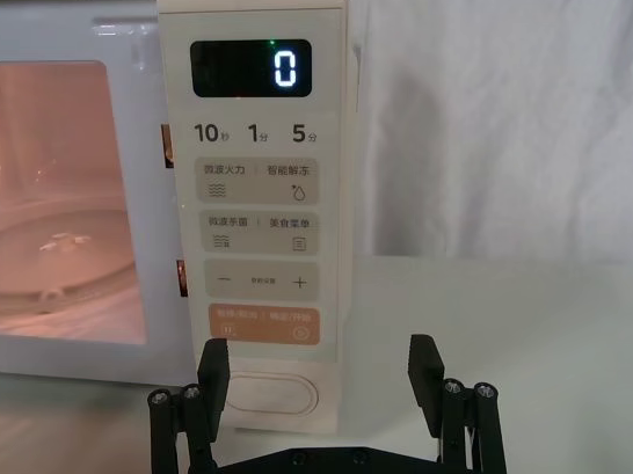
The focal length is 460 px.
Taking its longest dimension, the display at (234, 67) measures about 2.1 inches.
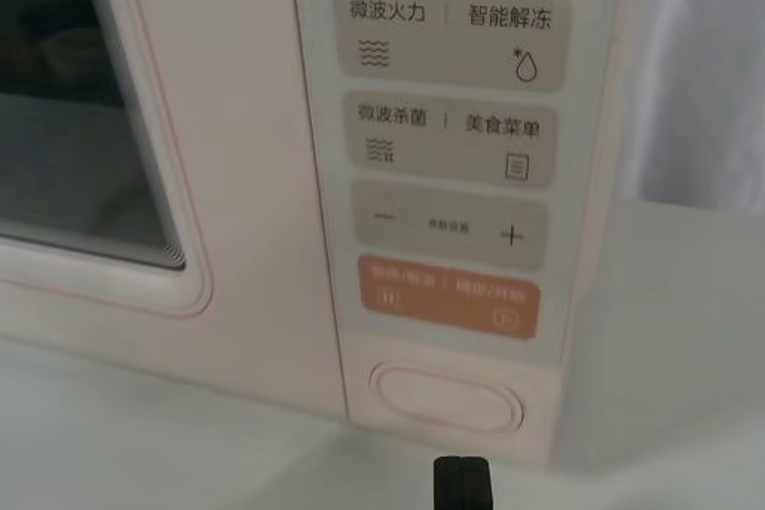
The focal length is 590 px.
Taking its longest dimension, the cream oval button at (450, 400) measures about 2.2 inches.
